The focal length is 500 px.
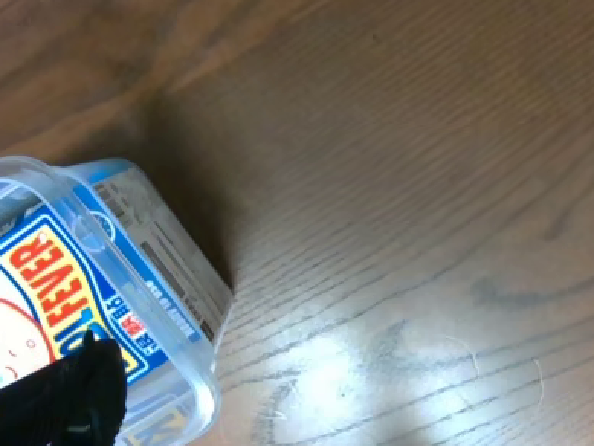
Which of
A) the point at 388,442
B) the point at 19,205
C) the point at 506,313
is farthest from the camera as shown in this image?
the point at 388,442

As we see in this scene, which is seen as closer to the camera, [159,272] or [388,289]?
[159,272]

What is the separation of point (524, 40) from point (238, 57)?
0.154 m

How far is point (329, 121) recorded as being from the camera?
27.2cm

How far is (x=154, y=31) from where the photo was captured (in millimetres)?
268

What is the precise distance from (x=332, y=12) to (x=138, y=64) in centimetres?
10.7

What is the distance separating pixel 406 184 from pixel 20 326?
0.220 m

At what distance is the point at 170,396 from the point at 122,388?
182 millimetres

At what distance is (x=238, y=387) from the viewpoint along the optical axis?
0.320 meters

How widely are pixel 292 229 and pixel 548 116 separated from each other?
6.26 inches

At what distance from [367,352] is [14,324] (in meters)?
0.194

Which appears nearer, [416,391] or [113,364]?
[113,364]

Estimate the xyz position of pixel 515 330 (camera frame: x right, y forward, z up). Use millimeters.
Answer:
(135, 293, -67)

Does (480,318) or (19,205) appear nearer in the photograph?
(19,205)

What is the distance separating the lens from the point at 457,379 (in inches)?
12.01

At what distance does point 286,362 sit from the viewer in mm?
313

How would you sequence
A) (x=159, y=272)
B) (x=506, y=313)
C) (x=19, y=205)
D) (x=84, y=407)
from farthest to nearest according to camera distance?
(x=506, y=313)
(x=19, y=205)
(x=159, y=272)
(x=84, y=407)

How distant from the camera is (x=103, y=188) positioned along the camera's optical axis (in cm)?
22.4

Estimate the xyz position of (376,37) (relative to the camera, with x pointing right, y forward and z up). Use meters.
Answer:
(0.043, 0.257, 0.099)

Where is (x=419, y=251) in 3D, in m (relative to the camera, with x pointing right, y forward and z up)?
(0.072, 0.286, -0.017)

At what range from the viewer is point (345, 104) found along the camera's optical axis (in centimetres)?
26.8

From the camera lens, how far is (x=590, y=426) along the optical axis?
0.306 metres

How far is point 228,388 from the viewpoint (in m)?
0.321
